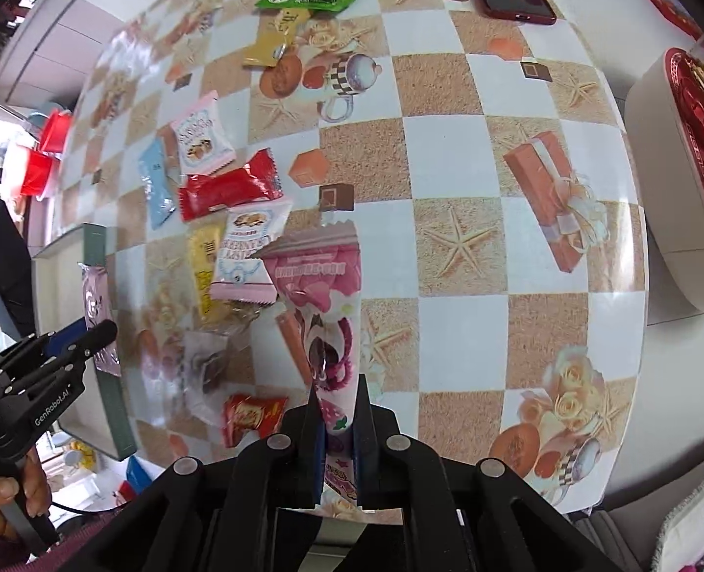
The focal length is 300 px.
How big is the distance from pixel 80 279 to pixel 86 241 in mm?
44

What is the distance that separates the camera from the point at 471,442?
0.578ft

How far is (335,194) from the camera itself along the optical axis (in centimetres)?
18.4

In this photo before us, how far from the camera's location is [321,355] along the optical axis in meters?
0.075

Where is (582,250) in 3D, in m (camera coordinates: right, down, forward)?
(0.150, -0.025, 0.151)

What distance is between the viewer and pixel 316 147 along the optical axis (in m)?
0.183

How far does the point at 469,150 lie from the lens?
165 mm

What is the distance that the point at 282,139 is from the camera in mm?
186

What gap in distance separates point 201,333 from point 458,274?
189 millimetres

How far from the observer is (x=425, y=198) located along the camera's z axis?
174 mm

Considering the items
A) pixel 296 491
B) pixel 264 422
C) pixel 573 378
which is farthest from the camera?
pixel 264 422

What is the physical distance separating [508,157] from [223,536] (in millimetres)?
216

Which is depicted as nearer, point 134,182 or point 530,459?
point 530,459

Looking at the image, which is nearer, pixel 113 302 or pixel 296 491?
pixel 296 491

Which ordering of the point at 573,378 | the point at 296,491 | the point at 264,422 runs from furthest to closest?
the point at 264,422 → the point at 573,378 → the point at 296,491

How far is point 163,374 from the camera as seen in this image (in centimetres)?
22.1

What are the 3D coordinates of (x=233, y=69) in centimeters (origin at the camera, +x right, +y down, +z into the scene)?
(-9.4, -18.1, 18.7)

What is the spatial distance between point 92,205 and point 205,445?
28.5 centimetres

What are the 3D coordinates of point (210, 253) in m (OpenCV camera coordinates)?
(-0.102, -0.024, 0.200)

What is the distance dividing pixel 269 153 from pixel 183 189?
0.260 feet

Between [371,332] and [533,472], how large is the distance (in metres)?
0.172

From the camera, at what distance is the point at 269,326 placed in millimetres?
201

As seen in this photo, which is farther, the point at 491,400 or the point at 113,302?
the point at 113,302
